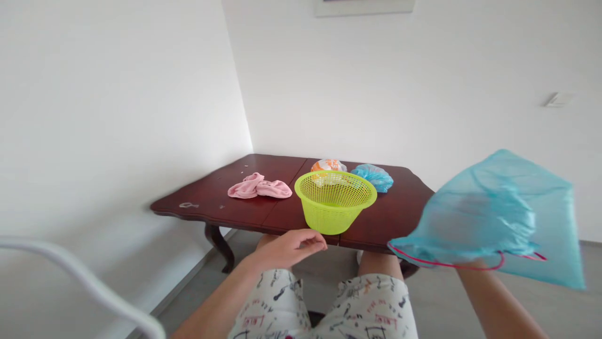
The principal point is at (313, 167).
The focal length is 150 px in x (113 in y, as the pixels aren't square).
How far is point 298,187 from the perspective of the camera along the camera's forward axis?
45.3 centimetres

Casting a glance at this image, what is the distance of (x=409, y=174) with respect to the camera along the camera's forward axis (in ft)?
3.40

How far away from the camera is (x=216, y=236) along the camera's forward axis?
0.78 meters

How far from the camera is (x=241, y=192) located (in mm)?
696

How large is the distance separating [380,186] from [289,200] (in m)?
0.49

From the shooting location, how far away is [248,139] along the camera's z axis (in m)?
1.25

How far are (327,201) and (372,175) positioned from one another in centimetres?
47.5

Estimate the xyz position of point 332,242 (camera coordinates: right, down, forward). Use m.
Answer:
(0.068, 0.355, 0.521)

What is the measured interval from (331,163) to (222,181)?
657mm

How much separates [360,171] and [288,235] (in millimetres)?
553

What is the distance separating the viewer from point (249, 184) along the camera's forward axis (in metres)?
0.70

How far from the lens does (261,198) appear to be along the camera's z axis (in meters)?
0.70

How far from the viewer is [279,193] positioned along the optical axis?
69.7cm

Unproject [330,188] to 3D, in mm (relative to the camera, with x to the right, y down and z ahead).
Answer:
(52, 87, 447)

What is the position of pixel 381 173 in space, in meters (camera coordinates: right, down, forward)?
(0.375, 0.046, 0.801)

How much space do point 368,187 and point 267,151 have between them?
108.6 cm

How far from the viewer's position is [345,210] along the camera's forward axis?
1.313ft
